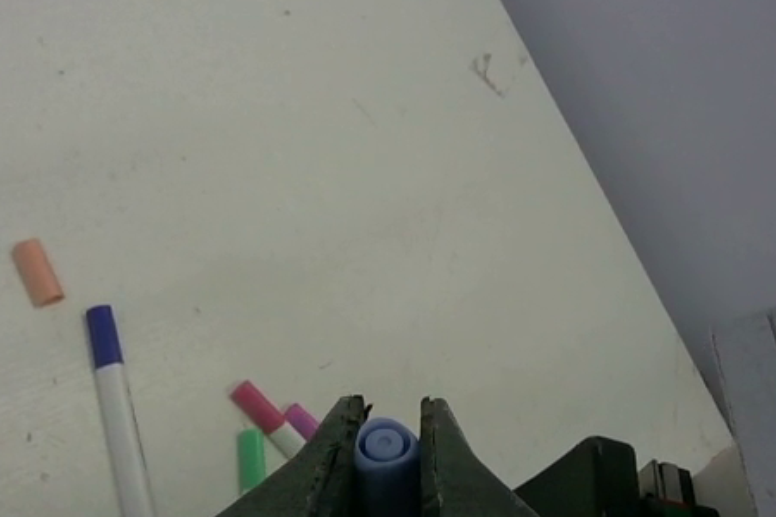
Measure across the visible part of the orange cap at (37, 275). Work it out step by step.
Actual span ≈ 3.2 cm
Edge pixels: (23, 242), (50, 304)
Span in pixels = √((50 − 23)² + (304 − 242)²) = 68 px
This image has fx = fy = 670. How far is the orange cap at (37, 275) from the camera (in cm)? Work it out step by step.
Distance = focal length × actual span / span in pixels = 670 × 3.2 / 68 = 31.5 cm
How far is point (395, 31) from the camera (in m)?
0.563
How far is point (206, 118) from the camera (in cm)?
41.2
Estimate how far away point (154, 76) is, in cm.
39.8
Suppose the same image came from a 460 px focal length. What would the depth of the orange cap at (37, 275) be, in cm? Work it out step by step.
Distance = focal length × actual span / span in pixels = 460 × 3.2 / 68 = 21.6 cm
